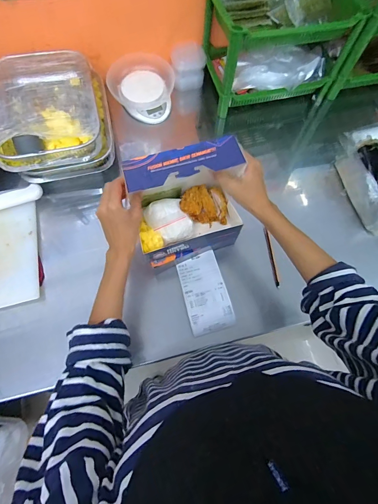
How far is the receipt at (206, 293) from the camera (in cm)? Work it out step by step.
Edges: (193, 257), (216, 331)
True size ~ 14.2 cm
Apparent size = sqrt((216 - 193)**2 + (331 - 257)**2) = 77 px
Focal length ~ 300 px
Depth = focal length * true size / apparent size = 300 * 14.2 / 77 = 55.3 cm
